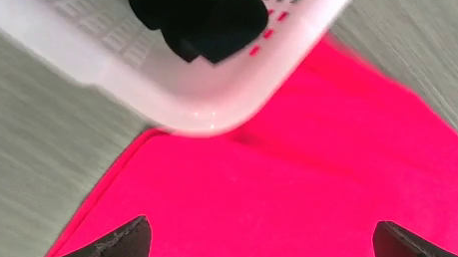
Question: Left or right: which way must the jaws travel to line up with the white slotted basket at 79,27?
Answer: left

Question: Would the hand remain short of the white slotted basket at 79,27 following a 1 in forward move along its axis?
Answer: yes

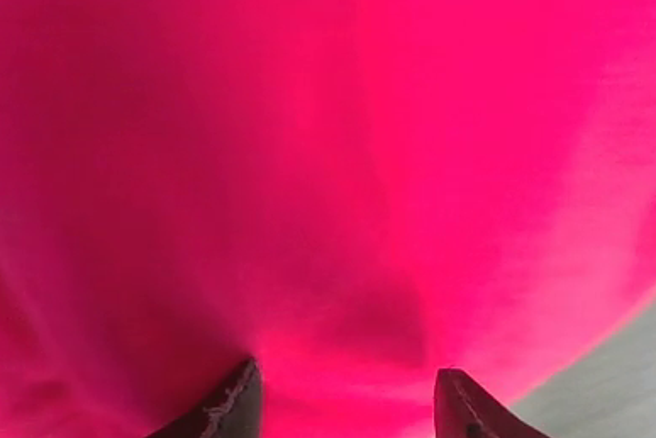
Question: Would the hand remain short of the red cloth at 366,136 following a 2.6 in forward move along its axis?
Answer: no

